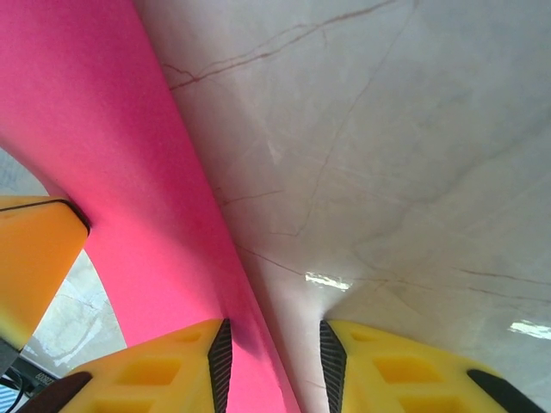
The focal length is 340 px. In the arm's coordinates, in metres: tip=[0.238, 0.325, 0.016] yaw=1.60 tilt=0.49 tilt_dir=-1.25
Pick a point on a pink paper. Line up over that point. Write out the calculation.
Pink paper: at (90, 120)
Spot straight below the gripper: (286, 318)
Gap right in the image ≈ -0.048 m
Gap up in the image ≈ 0.054 m
Image right, in the arm's axes = (cos(yaw), sin(yaw)) = (cos(1.60), sin(1.60)) = (-0.029, 1.000)
Image up, in the arm's axes = (-sin(yaw), cos(yaw)) = (-1.000, -0.029)
Move = gap right × image right + gap up × image up = -0.048 × (-0.029, 1.000) + 0.054 × (-1.000, -0.029) = (-0.053, -0.050) m
New position = tip + move = (0.238, 0.325) + (-0.053, -0.050) = (0.185, 0.275) m
Distance to move = √((-0.053)² + (-0.050)²) = 0.073 m
Already lined up (within 0.02 m)? 0.073 ≥ 0.02, so no
